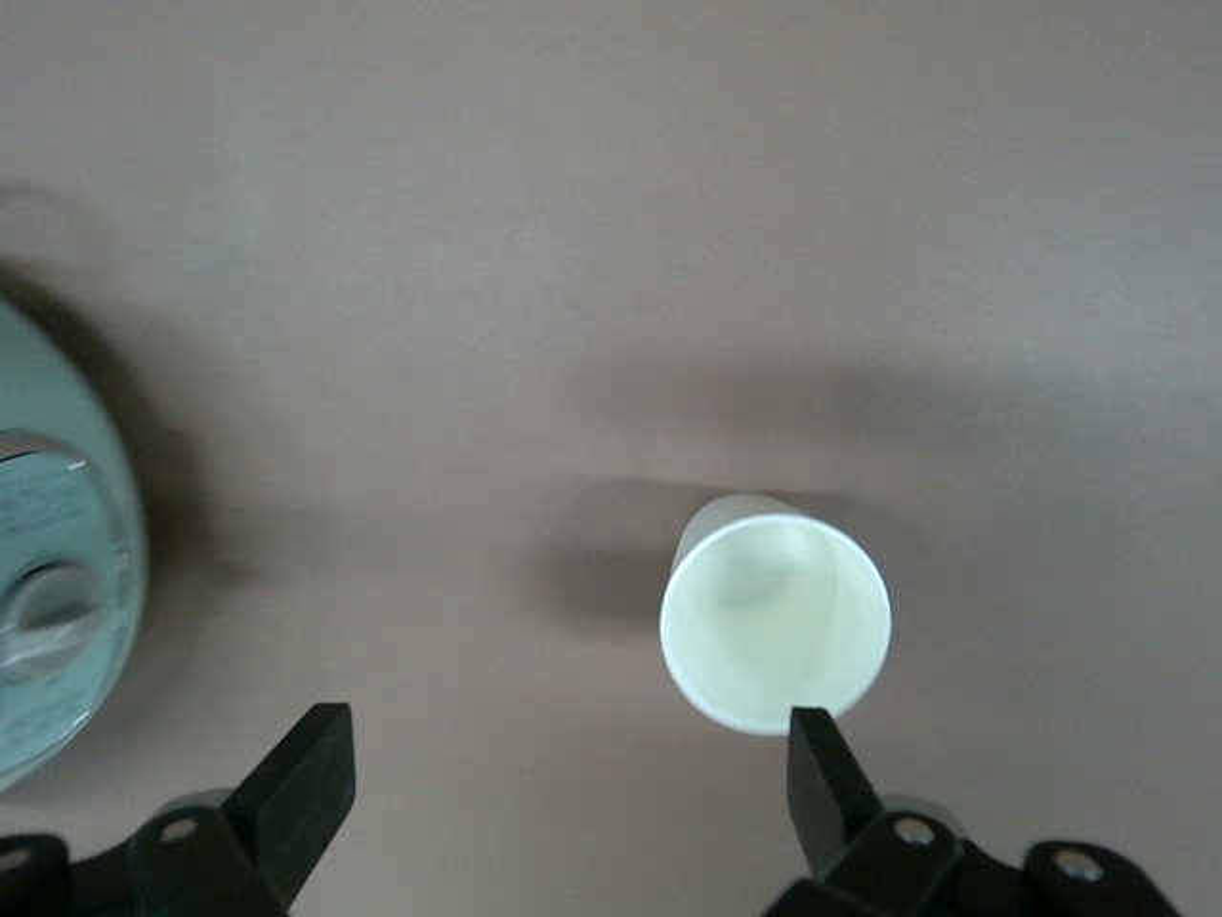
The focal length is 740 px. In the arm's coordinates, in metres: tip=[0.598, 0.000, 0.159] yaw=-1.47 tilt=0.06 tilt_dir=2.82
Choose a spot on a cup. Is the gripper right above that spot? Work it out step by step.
Cup: at (760, 591)
Spot straight below the gripper: (603, 552)
Offset right in the picture ~ 0.070 m
Offset up in the picture ~ -0.018 m
Picture right, in the arm's axes = (cos(yaw), sin(yaw)) = (cos(-1.47), sin(-1.47)) = (0.101, -0.995)
Picture up, in the arm's axes = (-sin(yaw), cos(yaw)) = (0.995, 0.101)
Move = offset right * picture right + offset up * picture up = 0.070 * (0.101, -0.995) + (-0.018) * (0.995, 0.101) = (-0.011, -0.071) m
Goal = tip + move = (0.598, 0.000) + (-0.011, -0.071) = (0.587, -0.071) m
Distance to move = sqrt((-0.011)**2 + (-0.071)**2) = 0.072 m
Lined up (within 0.02 m)? 0.072 >= 0.02, so no
